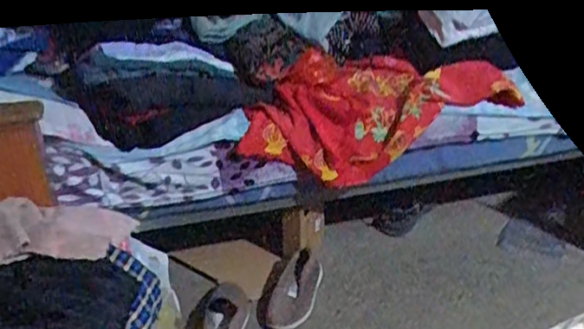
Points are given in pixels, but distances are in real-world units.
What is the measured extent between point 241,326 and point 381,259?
1.382 feet

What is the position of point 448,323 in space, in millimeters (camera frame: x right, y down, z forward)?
(330, 335, 1237)

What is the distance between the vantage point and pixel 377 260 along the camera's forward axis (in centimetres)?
145.5

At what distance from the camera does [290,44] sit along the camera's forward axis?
1343 millimetres

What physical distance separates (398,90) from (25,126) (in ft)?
2.913

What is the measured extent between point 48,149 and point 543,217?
123.1 centimetres

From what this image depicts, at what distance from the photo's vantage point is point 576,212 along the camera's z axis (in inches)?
61.15

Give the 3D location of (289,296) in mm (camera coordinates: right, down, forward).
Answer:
(-5, 304, 1350)

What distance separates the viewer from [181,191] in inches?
47.45

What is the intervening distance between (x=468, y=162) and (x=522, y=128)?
151 millimetres

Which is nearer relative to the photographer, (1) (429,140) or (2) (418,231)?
(1) (429,140)

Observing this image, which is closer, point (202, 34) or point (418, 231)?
point (202, 34)

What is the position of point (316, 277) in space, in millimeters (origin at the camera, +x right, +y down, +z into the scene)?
(58, 267, 1388)

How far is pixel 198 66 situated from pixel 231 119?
0.412ft

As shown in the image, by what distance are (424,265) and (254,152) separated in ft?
1.765

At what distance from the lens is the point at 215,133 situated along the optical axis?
1196mm

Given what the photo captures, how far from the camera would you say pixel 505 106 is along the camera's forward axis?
1.370m

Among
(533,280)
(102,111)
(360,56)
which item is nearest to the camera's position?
(102,111)

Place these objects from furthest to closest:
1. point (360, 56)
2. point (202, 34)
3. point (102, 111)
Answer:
point (360, 56) > point (202, 34) > point (102, 111)

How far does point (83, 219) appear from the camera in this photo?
771mm

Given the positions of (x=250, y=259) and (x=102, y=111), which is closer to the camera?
(x=102, y=111)

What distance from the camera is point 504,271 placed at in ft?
4.619

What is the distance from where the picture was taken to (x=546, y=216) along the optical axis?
1.562 metres
